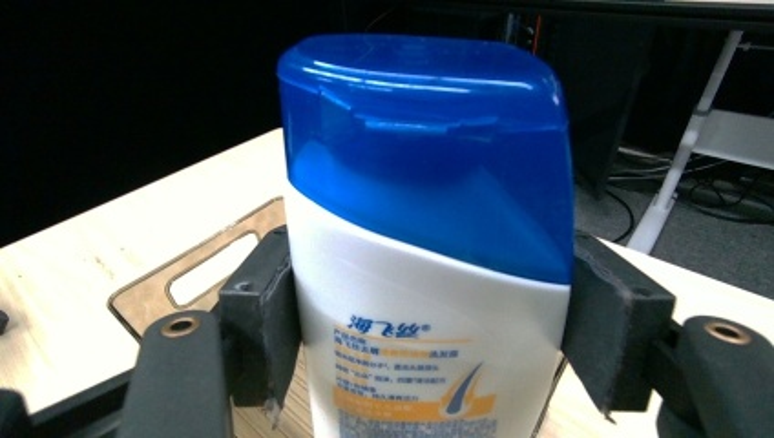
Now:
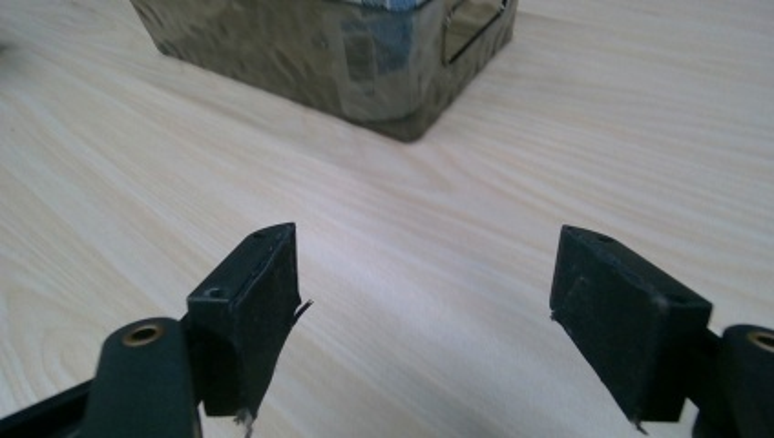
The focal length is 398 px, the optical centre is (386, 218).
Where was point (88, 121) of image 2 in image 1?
out of view
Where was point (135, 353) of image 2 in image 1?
on the gripper
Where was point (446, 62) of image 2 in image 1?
out of view
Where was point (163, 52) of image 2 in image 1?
hidden
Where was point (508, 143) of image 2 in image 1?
out of view
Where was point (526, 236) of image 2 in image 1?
out of view
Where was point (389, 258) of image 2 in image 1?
out of view
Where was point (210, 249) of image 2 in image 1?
out of view
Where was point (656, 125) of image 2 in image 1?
out of view
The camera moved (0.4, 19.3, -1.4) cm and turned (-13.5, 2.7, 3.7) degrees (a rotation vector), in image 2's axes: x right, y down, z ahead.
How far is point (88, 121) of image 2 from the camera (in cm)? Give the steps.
Match in image 1: out of view, so can't triangulate
Depth ≈ 28.0 cm
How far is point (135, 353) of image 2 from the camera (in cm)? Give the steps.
Match in image 1: it moves with the camera, so can't triangulate
Depth ≈ 5.9 cm
